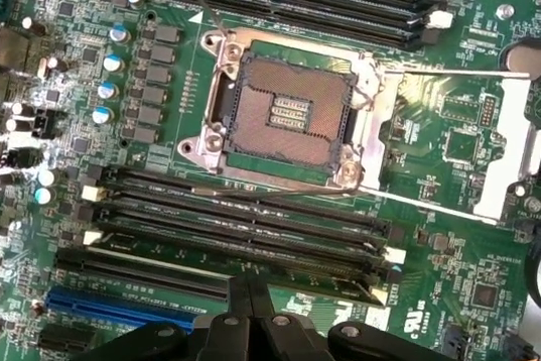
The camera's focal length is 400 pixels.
Input: Is the breadth of the CPU socket at (275, 111) smaller than 6 in?
Output: Yes.
Input: How far would I have to move to get from the motherboard at (333, 144) to the CPU socket at (275, 111) in a straight line, in inches?
Output: 1.3
Input: Camera-to-CPU socket at (275, 111) range, in inches?
Output: 8.0
